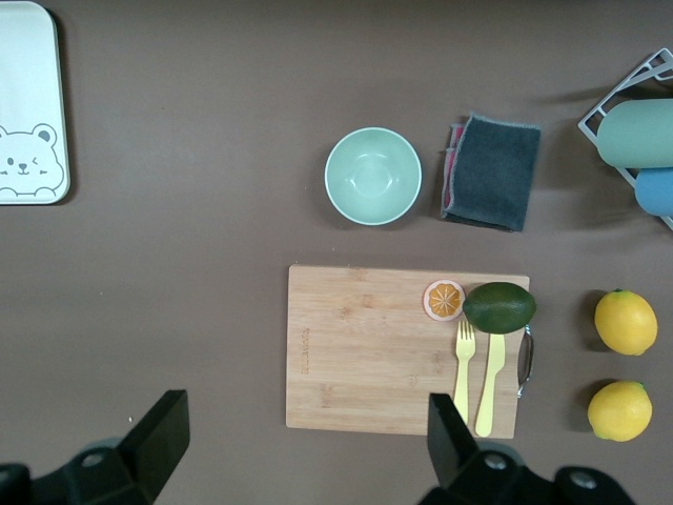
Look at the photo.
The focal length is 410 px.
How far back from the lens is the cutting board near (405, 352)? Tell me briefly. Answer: Around 57.1 cm.
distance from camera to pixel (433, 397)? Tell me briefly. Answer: Roughly 13.9 cm.
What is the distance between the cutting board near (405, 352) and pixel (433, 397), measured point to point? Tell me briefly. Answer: I get 44.5 cm.
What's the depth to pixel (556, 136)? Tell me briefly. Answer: 54.4 cm or so.
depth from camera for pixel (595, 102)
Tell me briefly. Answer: Estimated at 53.7 cm.
